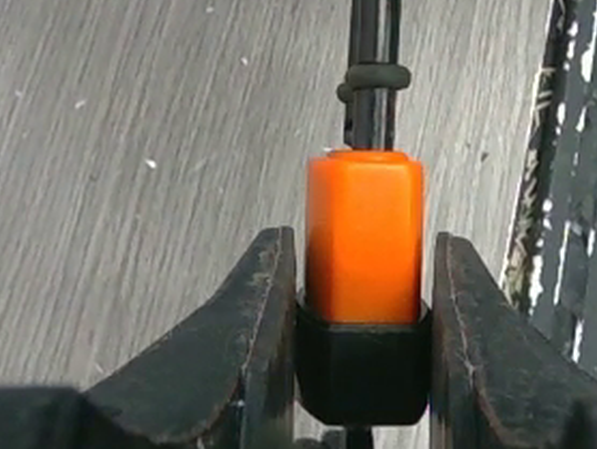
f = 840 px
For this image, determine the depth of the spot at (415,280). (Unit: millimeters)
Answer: 131
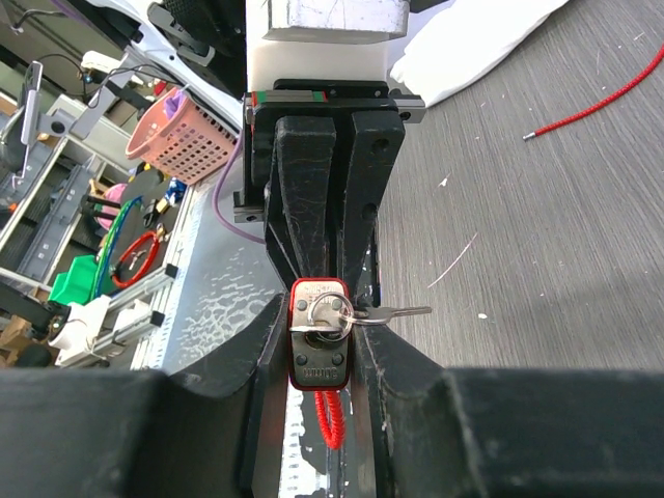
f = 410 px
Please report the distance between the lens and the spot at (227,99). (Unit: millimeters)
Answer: 816
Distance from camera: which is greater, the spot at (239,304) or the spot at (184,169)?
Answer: spot at (184,169)
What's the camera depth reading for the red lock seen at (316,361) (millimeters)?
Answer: 119
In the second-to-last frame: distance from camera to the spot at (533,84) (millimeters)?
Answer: 304
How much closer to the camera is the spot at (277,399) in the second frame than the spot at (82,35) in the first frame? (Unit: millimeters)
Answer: 201
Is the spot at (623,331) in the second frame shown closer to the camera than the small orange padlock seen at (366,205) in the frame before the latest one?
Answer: No
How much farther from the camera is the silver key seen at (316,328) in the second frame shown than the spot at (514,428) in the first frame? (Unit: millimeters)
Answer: 51
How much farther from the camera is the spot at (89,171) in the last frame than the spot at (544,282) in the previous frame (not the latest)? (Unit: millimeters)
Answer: 3647
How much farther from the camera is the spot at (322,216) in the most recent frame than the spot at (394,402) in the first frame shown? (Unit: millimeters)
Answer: 52
